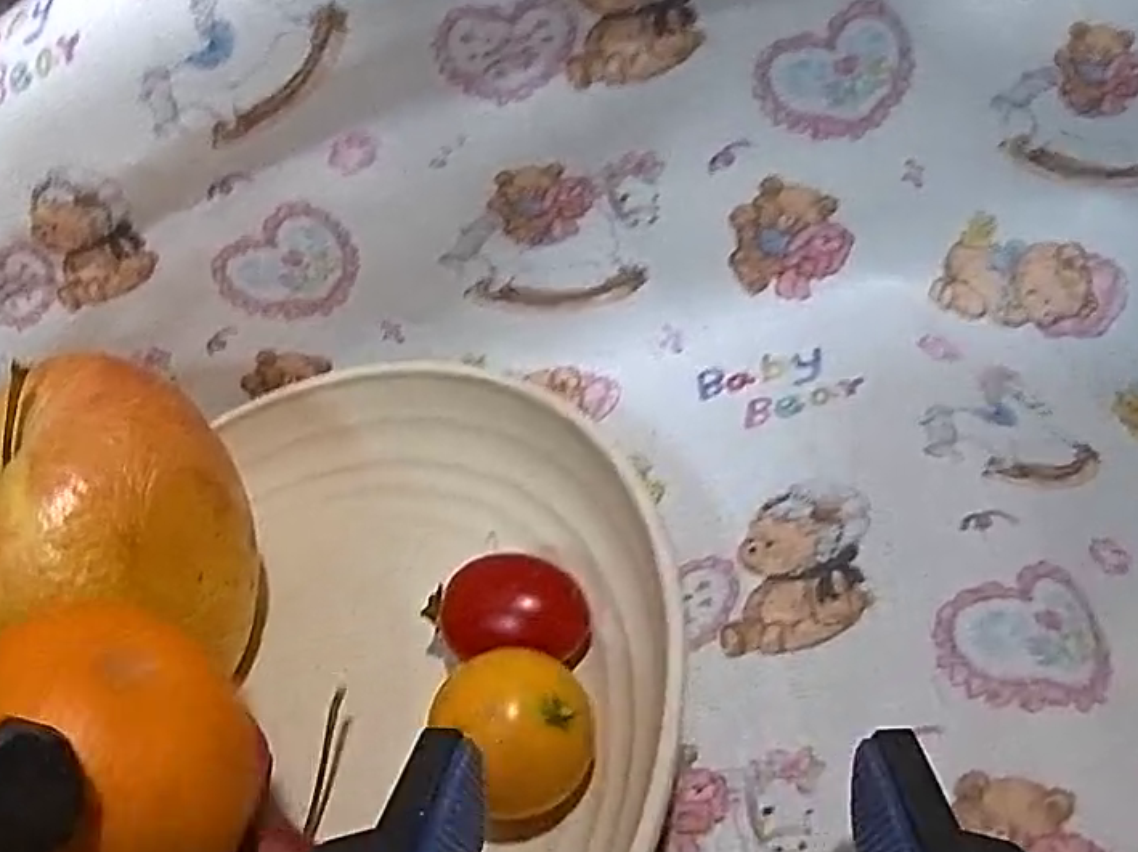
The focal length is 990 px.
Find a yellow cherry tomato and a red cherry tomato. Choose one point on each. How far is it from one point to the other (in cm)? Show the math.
Yellow cherry tomato: pixel (512, 701), depth ≈ 15.1 cm
Red cherry tomato: pixel (504, 600), depth ≈ 17.3 cm
Offset across the image ≈ 1.5 cm
Depth offset = 17.3 - 15.1 = 2.2 cm
Total distance = √(offset across the image² + depth offset²) = √(1.5² + 2.2²) = 2.7 cm
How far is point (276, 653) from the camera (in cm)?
20.5
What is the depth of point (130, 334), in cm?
21.4
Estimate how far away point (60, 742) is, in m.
0.107
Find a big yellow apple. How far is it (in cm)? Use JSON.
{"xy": [85, 483], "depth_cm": 15.9}
